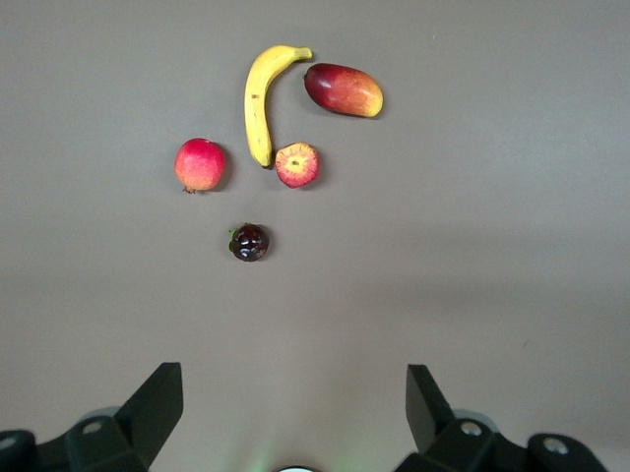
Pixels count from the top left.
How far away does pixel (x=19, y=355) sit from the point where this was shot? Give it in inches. I'd say 27.5 inches.
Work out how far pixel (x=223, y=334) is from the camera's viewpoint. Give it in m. Depth: 0.675 metres.
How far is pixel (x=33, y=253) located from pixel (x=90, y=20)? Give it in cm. About 40.3 centimetres apart.
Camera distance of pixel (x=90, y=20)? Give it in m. 0.600 metres from the camera.
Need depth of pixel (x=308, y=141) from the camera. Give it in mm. Roughly 617 millimetres from the viewpoint.
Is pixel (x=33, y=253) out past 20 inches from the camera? Yes
